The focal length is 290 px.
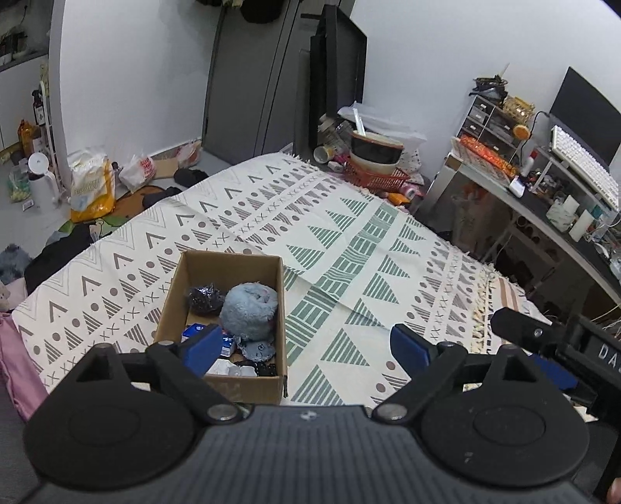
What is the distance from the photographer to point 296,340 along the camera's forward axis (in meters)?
0.432

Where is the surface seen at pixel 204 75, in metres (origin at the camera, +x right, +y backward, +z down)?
(-0.597, -1.355, -1.061)

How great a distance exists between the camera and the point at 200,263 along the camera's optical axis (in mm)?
418

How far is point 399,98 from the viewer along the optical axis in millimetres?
994

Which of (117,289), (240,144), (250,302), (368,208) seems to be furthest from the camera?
(240,144)

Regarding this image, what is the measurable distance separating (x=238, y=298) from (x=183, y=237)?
0.799 feet

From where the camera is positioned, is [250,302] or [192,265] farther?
[192,265]

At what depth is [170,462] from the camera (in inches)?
1.60

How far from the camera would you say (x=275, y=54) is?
1145 mm

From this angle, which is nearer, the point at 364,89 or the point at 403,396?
the point at 403,396

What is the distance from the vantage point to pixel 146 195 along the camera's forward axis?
1217 mm

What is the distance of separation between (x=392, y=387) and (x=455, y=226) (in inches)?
32.16

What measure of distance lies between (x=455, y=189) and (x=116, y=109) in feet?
5.076

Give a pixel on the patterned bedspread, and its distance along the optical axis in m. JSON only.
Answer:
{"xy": [349, 248], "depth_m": 0.617}

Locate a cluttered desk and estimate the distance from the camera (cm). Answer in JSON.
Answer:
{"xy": [543, 193], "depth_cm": 70.5}

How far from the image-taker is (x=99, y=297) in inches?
15.57

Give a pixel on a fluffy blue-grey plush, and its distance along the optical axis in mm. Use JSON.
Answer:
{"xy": [250, 310], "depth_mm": 357}

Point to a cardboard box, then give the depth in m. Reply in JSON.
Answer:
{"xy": [174, 290], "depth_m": 0.362}

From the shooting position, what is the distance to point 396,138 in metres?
0.863

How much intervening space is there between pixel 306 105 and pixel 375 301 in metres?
0.688

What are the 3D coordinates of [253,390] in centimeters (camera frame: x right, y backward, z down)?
(-6.0, -29.3, 14.7)
